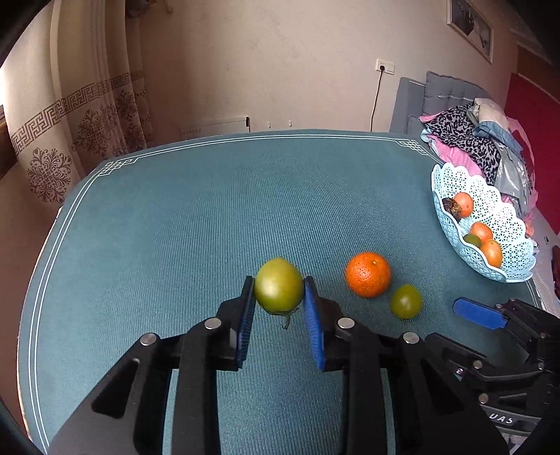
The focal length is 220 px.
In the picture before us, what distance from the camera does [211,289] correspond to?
17.4 cm

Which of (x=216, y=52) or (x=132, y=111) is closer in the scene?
(x=132, y=111)

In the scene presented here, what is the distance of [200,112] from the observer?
108.7 cm

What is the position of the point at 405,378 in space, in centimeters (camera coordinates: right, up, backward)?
(4.2, -4.9, -4.9)

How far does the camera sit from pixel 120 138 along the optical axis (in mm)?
609

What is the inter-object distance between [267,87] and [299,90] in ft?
0.67

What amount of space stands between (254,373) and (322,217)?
0.17 meters

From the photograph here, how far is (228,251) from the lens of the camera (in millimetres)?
202

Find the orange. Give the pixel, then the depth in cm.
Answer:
(368, 274), 15.9 cm

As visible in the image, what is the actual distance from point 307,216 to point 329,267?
0.220 feet

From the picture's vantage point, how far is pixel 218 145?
354 mm

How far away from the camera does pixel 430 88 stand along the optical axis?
102.2cm

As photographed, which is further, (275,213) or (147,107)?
(147,107)

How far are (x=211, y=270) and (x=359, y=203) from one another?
193 millimetres

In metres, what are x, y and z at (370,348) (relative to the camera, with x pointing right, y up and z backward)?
(0.033, -0.042, -0.064)

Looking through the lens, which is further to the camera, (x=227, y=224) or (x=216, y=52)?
(x=216, y=52)

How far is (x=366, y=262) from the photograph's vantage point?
0.16 m

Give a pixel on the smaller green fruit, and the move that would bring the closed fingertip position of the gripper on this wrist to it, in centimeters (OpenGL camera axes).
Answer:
(406,301), offset (10.6, -2.4, -1.6)

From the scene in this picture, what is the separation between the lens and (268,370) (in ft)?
0.44
